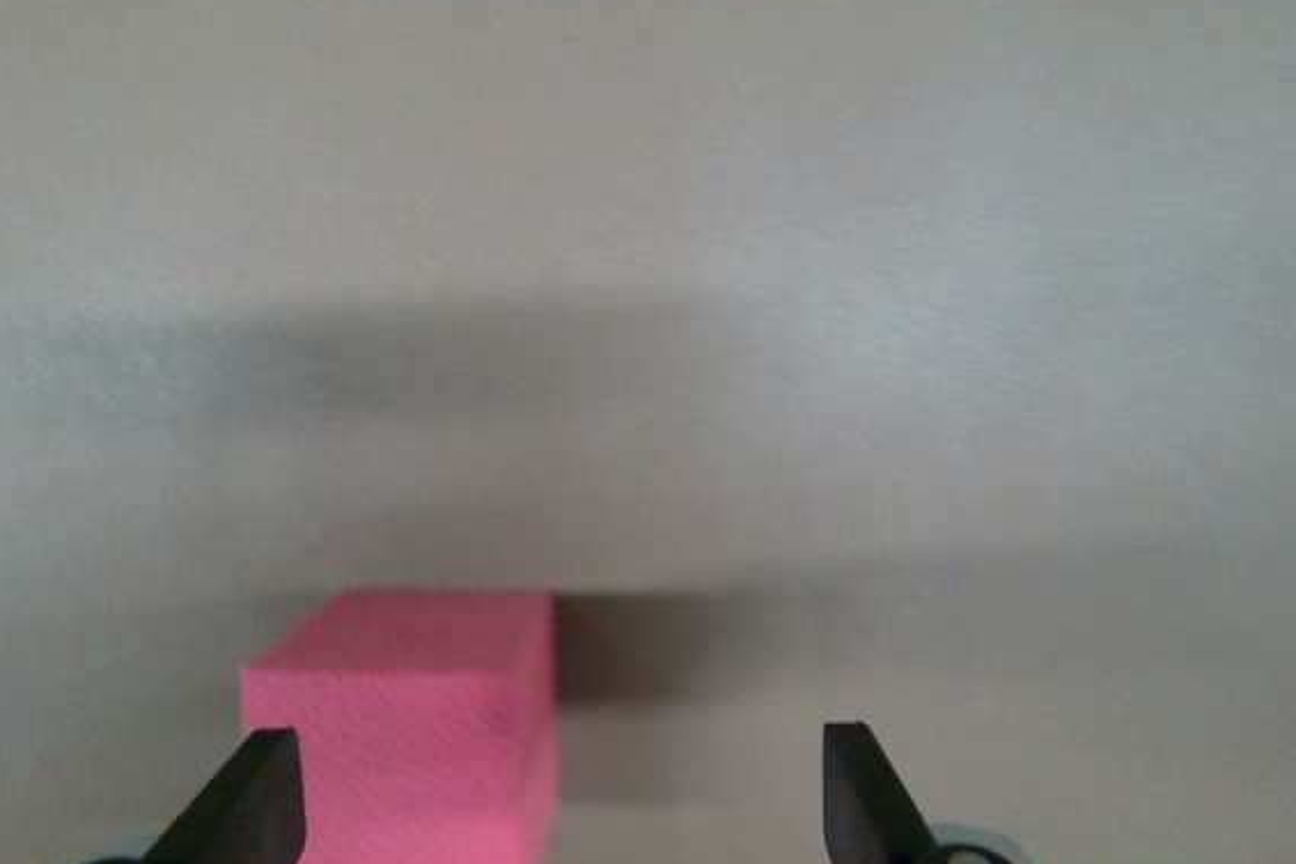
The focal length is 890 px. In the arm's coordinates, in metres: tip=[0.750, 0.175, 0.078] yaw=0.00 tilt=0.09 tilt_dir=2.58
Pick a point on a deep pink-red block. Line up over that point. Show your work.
Deep pink-red block: pixel (416, 697)
Where the gripper would land: (602, 609)
Error right in the image ≈ -0.034 m
Error up in the image ≈ -0.001 m
Image right, in the arm's axes = (cos(yaw), sin(yaw)) = (cos(0.00), sin(0.00)) = (1.000, 0.000)
Image up, in the arm's axes = (-sin(yaw), cos(yaw)) = (0.000, 1.000)
Move = error right × image right + error up × image up = -0.034 × (1.000, 0.000) + (-0.001) × (0.000, 1.000) = (-0.034, -0.001) m
New position = tip + move = (0.750, 0.175) + (-0.034, -0.001) = (0.716, 0.174) m
Length of the move = √((-0.034)² + (-0.001)²) = 0.034 m
Lined up already (within 0.02 m)? 0.034 ≥ 0.02, so no
